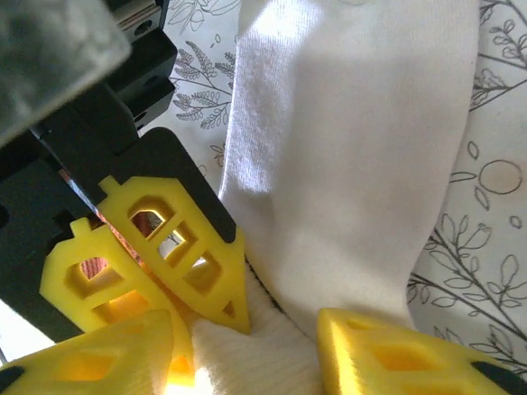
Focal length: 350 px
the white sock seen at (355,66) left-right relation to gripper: right
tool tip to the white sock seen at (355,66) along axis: 5 cm
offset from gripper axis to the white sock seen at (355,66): 3 cm to the right, 6 cm up
